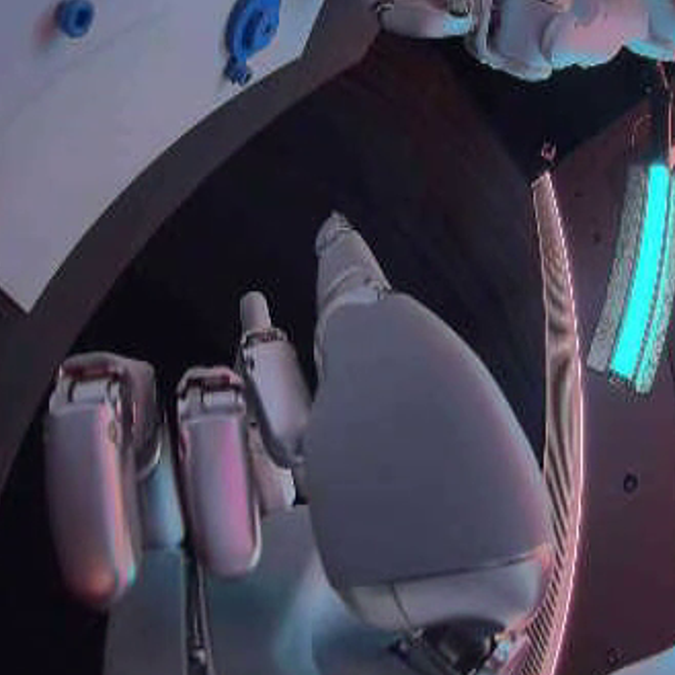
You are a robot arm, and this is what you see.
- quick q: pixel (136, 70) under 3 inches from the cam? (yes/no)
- no
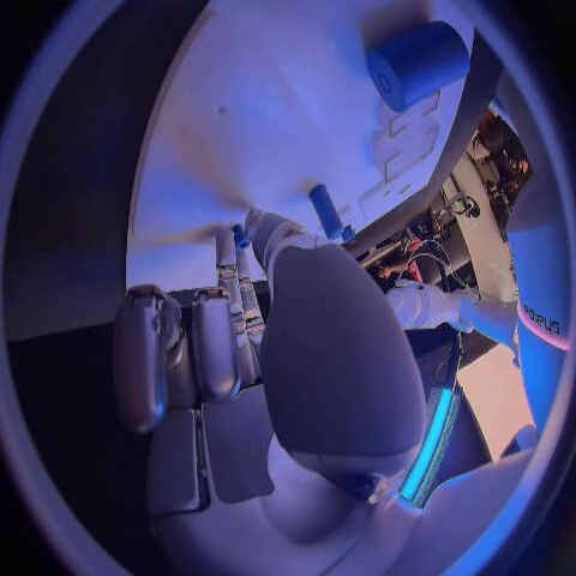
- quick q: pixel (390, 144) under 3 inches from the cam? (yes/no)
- no
